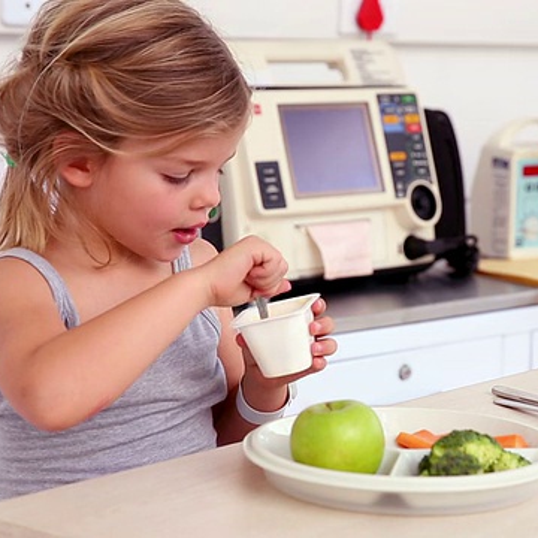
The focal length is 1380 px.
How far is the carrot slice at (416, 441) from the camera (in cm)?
111.4
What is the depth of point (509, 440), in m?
1.11
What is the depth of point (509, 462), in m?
1.02
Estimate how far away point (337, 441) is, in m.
1.02
